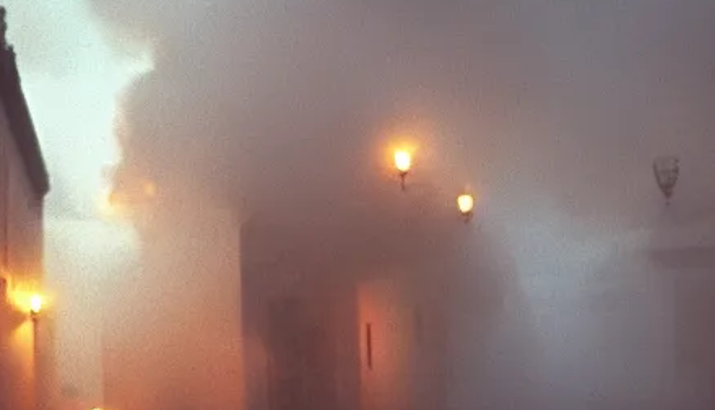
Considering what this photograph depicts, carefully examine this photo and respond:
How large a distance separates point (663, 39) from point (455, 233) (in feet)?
19.0

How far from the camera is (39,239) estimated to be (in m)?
39.5

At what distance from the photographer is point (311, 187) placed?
84.7ft

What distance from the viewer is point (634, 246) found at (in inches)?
1852

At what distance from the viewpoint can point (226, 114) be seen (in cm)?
2712

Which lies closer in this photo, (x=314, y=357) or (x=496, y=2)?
(x=314, y=357)

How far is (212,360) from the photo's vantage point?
26709 mm

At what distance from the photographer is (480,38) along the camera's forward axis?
3034 cm

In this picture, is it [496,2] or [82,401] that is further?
[82,401]

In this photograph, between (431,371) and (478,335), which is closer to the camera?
(431,371)

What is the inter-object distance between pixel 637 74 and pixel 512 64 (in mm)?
2623

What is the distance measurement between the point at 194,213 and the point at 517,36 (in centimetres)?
799

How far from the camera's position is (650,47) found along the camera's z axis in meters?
30.3

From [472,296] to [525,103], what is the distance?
447cm

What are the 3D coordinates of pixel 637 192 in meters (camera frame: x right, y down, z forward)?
(7.08, -0.30, 37.18)

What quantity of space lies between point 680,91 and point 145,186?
440 inches

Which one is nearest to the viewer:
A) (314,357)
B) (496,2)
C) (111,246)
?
(314,357)

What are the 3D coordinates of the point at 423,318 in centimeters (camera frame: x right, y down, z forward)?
(125, 213, 2806)

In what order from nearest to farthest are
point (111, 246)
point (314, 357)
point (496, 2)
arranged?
1. point (314, 357)
2. point (496, 2)
3. point (111, 246)

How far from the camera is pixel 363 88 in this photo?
27431 mm

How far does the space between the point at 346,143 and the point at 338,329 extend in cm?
344

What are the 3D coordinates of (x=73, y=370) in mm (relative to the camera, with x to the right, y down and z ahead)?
(-11217, 6514, 59535)

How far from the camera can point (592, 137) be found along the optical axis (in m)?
33.5
